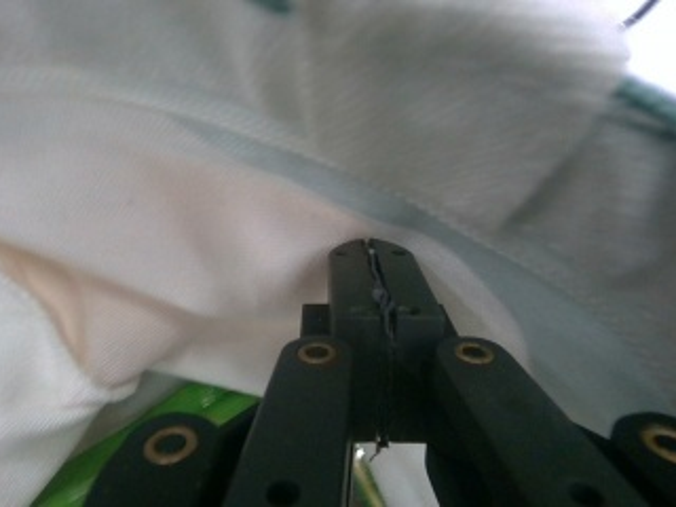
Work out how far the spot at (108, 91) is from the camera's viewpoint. 9.4 cm.
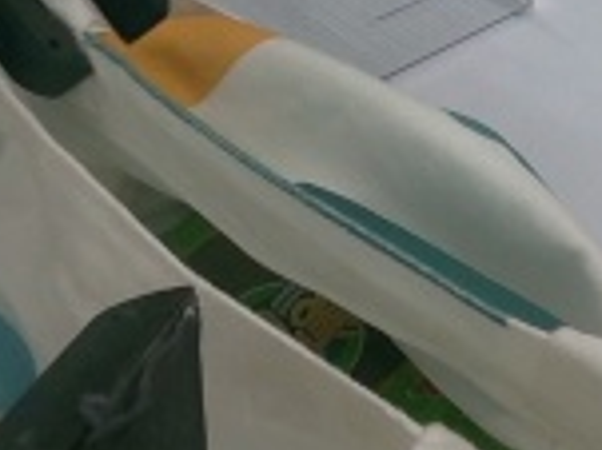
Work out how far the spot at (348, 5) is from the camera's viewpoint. 37.8 cm.
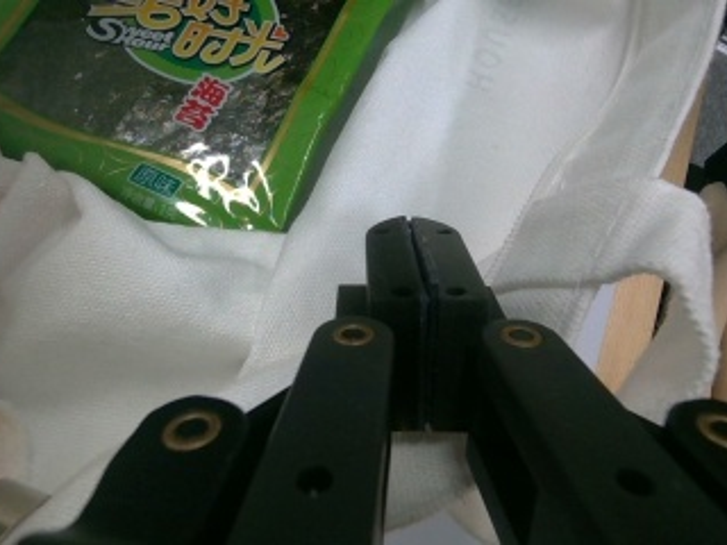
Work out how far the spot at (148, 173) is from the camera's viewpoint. 13.9 cm.
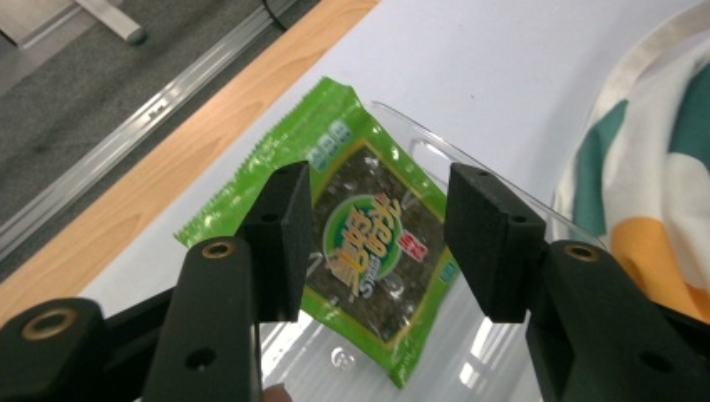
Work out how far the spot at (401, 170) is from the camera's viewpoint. 21.5 cm.
